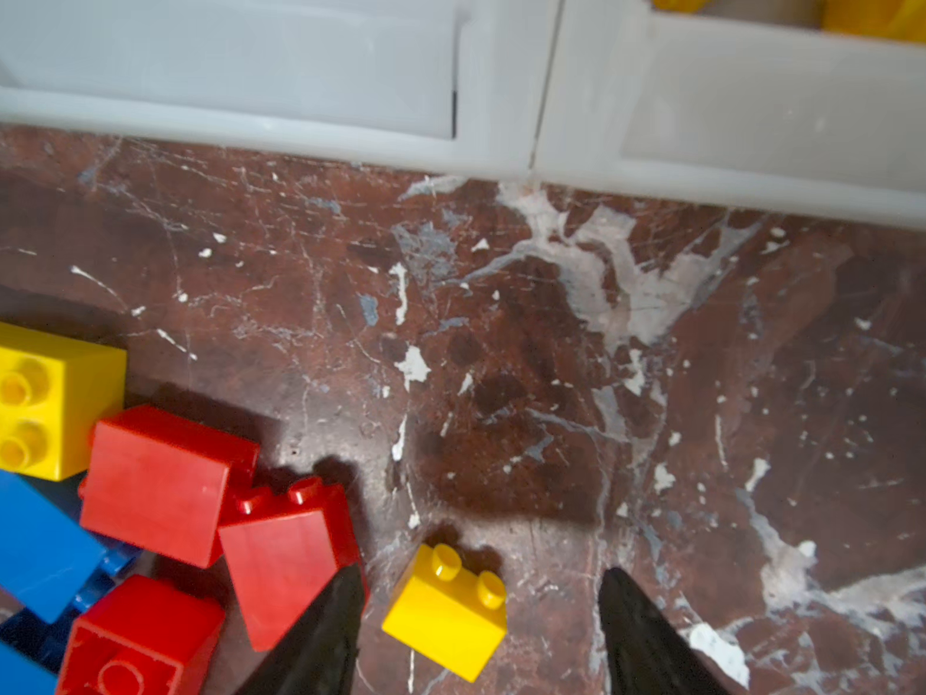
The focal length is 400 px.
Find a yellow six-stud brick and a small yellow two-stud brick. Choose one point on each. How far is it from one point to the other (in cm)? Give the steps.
Yellow six-stud brick: pixel (3, 399), depth ≈ 10.1 cm
Small yellow two-stud brick: pixel (444, 613), depth ≈ 11.5 cm
Difference in the image plane ≈ 12.6 cm
Depth difference = 11.5 − 10.1 = 1.4 cm
Total distance = √(difference in the image plane² + depth difference²) = √(12.6² + 1.4²) = 12.7 cm
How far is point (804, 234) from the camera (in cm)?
11.1
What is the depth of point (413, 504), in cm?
12.7
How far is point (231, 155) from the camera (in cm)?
11.2
